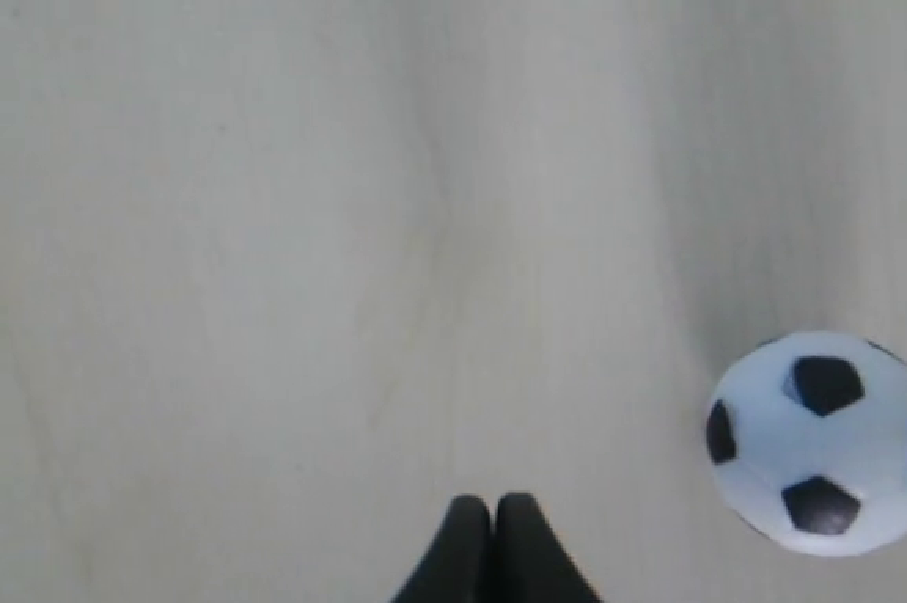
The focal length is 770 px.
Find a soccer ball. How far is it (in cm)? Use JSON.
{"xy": [826, 445], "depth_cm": 11.0}
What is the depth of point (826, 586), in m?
0.147
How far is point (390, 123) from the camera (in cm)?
13.8
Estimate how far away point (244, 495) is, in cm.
14.1
